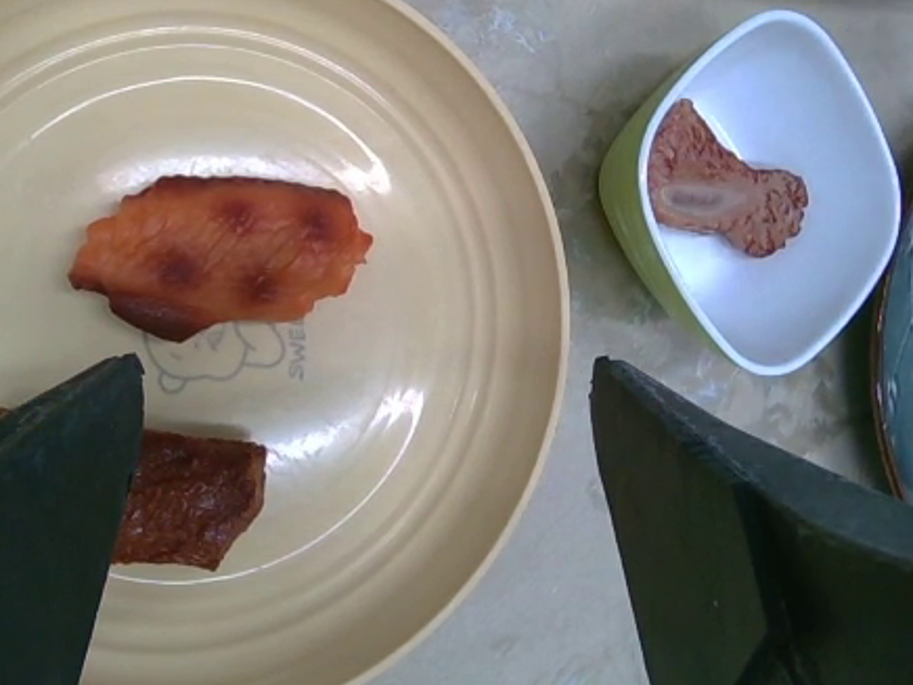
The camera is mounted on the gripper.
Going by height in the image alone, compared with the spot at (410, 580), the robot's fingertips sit higher.
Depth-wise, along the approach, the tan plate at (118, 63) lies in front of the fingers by 0.10 m.
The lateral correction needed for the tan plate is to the left.
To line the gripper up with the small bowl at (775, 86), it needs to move 0.14 m right.
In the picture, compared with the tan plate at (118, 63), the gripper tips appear lower.
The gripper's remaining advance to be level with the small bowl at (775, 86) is 0.15 m.
